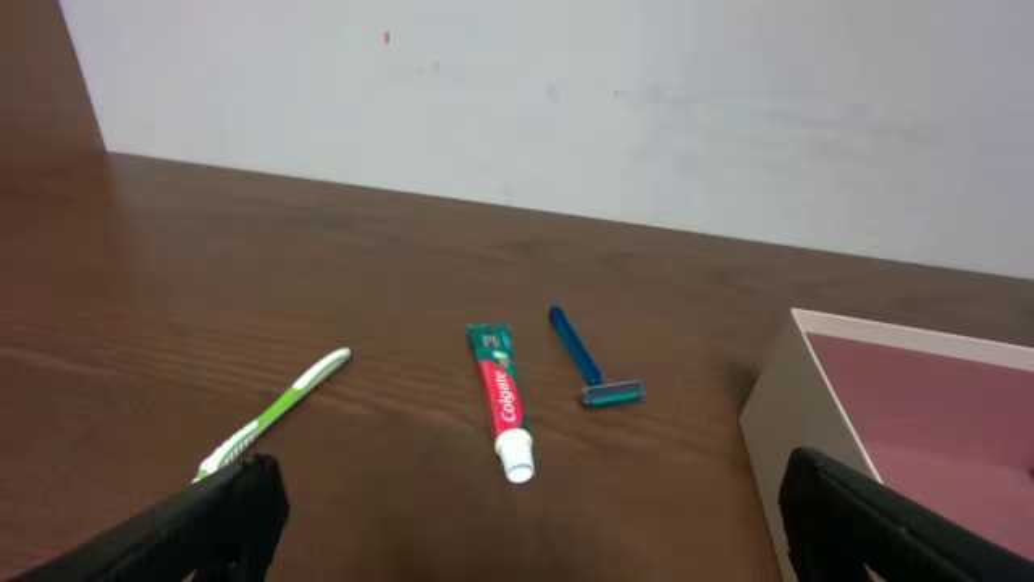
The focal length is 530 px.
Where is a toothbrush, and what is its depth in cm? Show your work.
Location: (285, 404)
Endpoints: (192, 482), (348, 348)
Size in the image = sqrt((348 - 192)^2 + (482 - 348)^2) = 206 px
Physical size: about 12.1 cm
Depth = focal length * physical size / size in the image = 530 * 12.1 / 206 = 31.1 cm
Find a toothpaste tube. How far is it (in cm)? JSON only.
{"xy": [487, 333], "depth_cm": 39.4}
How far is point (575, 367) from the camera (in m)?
0.387
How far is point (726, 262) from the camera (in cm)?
56.1
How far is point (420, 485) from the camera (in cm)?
28.7
